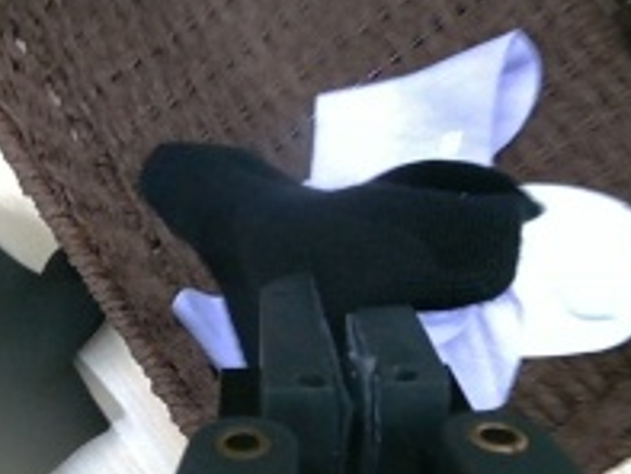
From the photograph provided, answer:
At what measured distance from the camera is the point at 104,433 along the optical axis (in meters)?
0.342

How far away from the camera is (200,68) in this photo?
1.121 ft

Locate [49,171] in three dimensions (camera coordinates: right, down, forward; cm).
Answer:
(-9.5, -2.3, 24.3)

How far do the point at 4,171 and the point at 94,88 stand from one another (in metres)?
0.063

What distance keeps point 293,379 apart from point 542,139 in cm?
28.9

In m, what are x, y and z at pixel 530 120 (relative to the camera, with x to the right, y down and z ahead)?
(0.100, -0.054, 0.341)

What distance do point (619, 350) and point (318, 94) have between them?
187 millimetres

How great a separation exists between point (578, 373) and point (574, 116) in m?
0.121

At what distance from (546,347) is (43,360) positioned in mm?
238

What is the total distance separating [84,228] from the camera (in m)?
0.241

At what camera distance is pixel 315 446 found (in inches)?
3.12

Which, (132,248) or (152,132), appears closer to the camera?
(132,248)

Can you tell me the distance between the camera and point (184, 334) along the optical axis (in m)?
0.289

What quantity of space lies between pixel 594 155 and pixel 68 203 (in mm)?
240

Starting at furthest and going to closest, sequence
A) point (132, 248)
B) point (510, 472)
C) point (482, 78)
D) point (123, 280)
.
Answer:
point (482, 78) > point (132, 248) > point (123, 280) > point (510, 472)

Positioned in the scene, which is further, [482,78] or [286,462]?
[482,78]

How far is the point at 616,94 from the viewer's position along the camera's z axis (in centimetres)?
34.1

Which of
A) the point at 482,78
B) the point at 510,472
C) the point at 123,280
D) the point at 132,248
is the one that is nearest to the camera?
the point at 510,472

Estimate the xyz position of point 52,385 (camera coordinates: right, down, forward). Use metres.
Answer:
(-0.129, 0.073, 0.330)

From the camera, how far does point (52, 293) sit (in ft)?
1.058

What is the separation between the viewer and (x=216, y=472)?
6.5 centimetres

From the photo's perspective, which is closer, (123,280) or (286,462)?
(286,462)

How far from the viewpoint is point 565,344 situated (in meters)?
0.329
